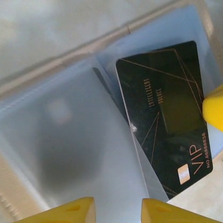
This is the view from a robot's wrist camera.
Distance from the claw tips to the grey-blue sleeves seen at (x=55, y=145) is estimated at 4.3 cm.
